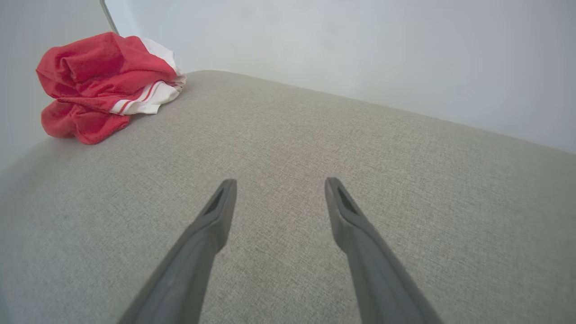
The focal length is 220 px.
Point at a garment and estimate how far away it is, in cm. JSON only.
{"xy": [98, 76], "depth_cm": 34.6}
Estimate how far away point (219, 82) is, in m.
0.45
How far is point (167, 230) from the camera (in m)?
0.20
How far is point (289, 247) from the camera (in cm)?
17.8
